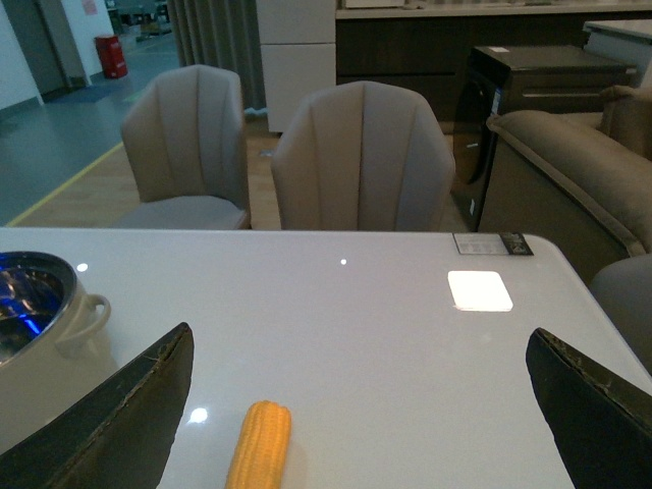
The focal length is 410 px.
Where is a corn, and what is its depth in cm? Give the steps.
Pixel: (260, 448)
Edge pixels: (237, 442), (287, 453)
Size in pixels = √((287 - 237)² + (453 - 442)²) = 51 px
True size ≈ 4.9 cm
Depth = focal length × true size / size in pixels = 410 × 4.9 / 51 = 39.4 cm
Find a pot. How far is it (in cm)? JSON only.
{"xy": [41, 347], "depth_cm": 38.3}
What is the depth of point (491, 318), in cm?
61.9
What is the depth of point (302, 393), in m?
0.496
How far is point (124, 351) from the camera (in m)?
0.549
